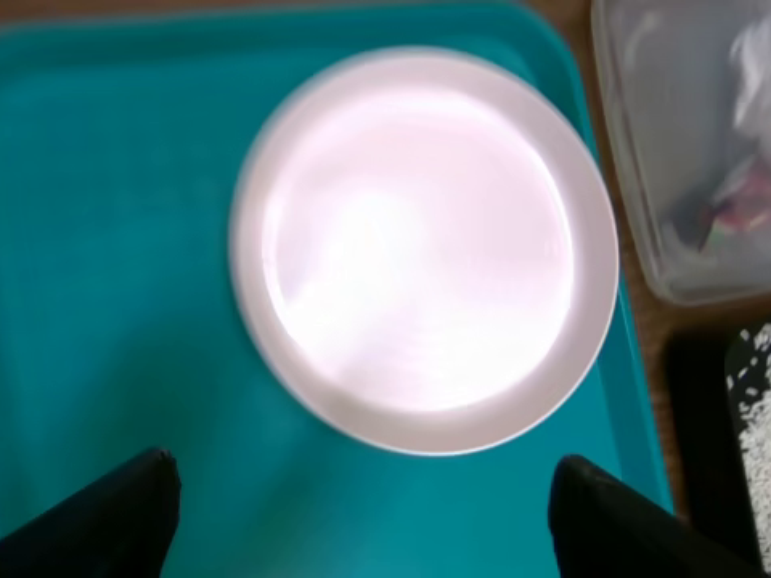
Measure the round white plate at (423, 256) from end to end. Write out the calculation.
Real size: about 18.7 cm
Endpoints: (424, 48), (424, 453)
Apparent size = 453 - 48 = 405 px
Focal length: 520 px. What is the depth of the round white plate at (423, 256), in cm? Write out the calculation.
Distance from the camera = focal length * real size / apparent size = 520 * 18.7 / 405 = 24.0 cm
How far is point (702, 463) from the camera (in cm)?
27.1
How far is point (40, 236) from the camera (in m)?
0.22
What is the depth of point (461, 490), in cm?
25.4
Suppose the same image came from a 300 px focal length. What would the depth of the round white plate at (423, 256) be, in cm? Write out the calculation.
Distance from the camera = focal length * real size / apparent size = 300 * 18.7 / 405 = 13.9 cm
